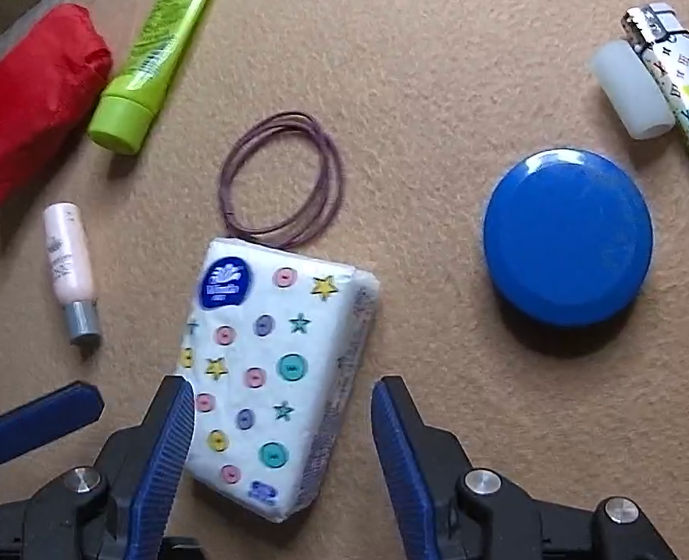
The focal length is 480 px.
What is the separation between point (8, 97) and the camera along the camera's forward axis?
0.218 metres

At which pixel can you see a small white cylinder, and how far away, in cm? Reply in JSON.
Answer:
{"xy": [629, 87], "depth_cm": 11.9}

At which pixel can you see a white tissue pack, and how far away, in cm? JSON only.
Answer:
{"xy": [278, 378], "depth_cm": 13.3}

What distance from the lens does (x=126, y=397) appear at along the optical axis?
7.53 inches

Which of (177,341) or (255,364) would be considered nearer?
(255,364)

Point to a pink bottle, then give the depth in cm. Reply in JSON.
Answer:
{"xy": [68, 260], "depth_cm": 20.1}

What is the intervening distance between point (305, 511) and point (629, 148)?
0.518 feet

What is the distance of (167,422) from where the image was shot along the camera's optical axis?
93mm

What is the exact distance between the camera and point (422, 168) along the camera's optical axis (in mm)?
157

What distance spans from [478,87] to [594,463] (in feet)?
0.411

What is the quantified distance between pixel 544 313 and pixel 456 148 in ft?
0.207

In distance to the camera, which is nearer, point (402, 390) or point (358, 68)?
point (402, 390)

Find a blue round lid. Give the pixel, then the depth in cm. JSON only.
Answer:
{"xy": [568, 237], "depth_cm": 12.1}

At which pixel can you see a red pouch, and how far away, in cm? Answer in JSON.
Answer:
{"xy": [37, 104], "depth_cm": 21.5}

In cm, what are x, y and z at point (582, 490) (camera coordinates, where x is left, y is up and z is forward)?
(-7.1, -6.1, 11.9)

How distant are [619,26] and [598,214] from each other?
7.9 cm

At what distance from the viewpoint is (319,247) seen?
0.549ft

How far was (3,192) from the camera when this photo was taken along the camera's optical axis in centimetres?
22.3

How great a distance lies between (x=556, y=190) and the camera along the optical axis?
0.125 meters

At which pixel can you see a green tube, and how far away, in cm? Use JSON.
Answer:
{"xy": [169, 34], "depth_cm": 20.5}

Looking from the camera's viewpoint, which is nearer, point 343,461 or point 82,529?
point 82,529

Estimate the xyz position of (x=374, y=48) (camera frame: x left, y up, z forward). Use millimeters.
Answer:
(-14, 89, 173)

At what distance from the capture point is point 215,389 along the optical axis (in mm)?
139
